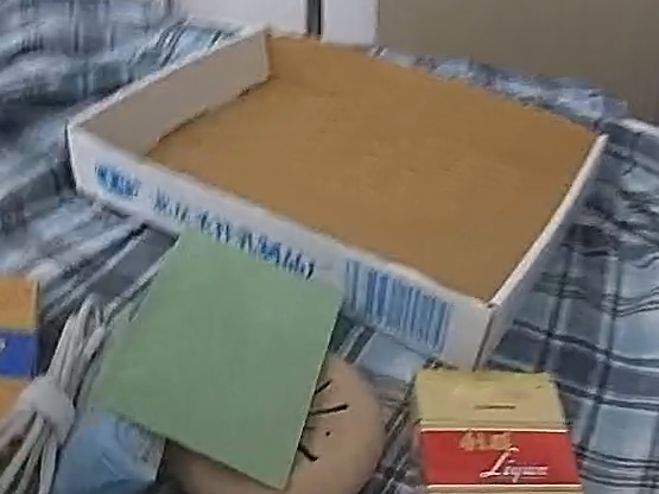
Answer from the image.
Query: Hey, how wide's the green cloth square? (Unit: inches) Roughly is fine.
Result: Approximately 3 inches.
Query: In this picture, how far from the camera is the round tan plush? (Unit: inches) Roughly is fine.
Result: Approximately 10 inches.
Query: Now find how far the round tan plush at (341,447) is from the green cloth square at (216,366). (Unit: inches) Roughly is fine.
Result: Approximately 2 inches.
